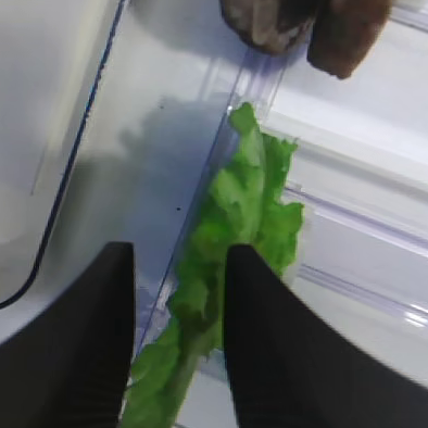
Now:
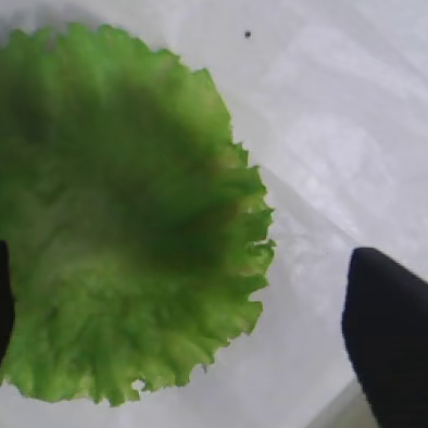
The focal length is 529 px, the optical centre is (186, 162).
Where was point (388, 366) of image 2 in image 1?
on the gripper
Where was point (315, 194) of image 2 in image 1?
out of view
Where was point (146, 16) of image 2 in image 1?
out of view
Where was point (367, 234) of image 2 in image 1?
out of view
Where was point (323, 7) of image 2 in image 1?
out of view
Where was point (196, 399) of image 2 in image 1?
out of view
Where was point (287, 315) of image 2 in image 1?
out of view
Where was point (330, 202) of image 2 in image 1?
out of view
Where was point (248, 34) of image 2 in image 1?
out of view
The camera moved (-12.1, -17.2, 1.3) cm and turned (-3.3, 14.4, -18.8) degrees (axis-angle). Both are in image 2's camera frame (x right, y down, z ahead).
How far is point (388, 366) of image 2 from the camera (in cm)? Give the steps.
Same point in image 1: it moves with the camera, so can't triangulate
Depth ≈ 10.1 cm
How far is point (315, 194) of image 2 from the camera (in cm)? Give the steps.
Same point in image 1: out of view, so can't triangulate
Depth ≈ 17.9 cm
